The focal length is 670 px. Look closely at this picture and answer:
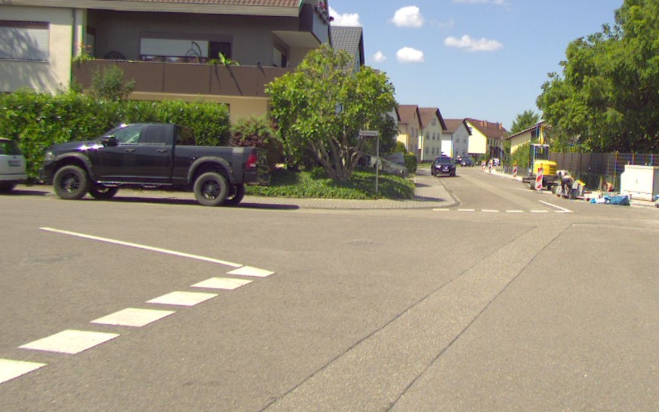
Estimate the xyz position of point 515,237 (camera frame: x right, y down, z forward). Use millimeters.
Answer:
(3326, 548, 11786)

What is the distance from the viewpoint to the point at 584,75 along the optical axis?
111 ft

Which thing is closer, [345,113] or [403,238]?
[403,238]

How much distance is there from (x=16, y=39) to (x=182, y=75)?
7121 mm

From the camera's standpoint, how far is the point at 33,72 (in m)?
28.4

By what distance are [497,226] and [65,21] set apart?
21.3m

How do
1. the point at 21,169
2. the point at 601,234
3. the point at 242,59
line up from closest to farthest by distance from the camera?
the point at 601,234
the point at 21,169
the point at 242,59

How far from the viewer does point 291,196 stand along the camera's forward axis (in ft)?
69.3

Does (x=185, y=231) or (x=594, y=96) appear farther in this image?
(x=594, y=96)

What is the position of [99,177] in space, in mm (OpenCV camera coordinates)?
(-5790, -722, 18003)

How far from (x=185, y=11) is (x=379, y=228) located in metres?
19.3

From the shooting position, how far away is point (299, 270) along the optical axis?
8.12 metres

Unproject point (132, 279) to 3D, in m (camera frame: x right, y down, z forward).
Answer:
(-2.09, 0.74, 7.63)

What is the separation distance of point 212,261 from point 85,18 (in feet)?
74.9

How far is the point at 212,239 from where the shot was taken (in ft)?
34.4

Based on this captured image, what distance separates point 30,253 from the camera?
9257 mm

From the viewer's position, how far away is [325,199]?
20.9 meters

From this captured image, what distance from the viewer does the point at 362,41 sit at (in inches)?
2074

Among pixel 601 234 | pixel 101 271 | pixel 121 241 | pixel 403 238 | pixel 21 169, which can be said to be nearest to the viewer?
pixel 101 271

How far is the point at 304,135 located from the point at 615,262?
45.5 feet

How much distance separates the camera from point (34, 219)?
12.6 m

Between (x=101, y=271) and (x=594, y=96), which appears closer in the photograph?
(x=101, y=271)

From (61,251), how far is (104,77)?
1550 cm
